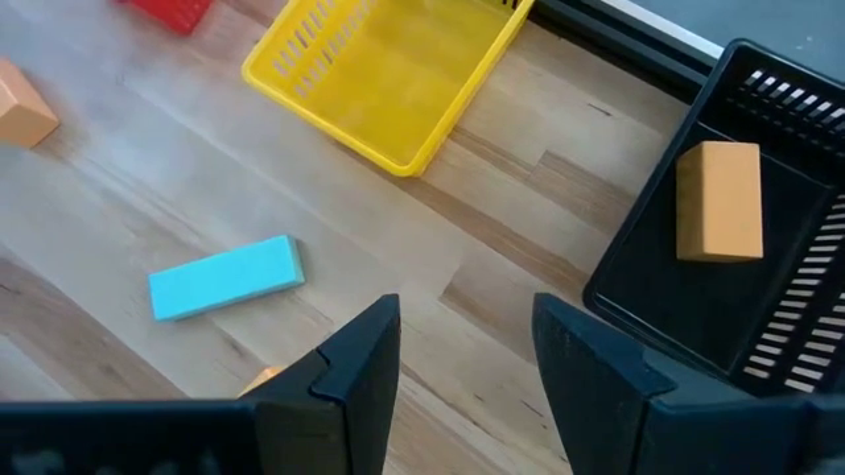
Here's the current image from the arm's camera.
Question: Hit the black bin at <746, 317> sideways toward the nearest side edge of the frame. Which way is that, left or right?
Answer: right

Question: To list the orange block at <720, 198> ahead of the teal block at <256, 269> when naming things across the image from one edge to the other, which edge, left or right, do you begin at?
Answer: right

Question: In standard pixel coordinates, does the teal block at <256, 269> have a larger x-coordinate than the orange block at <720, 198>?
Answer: no

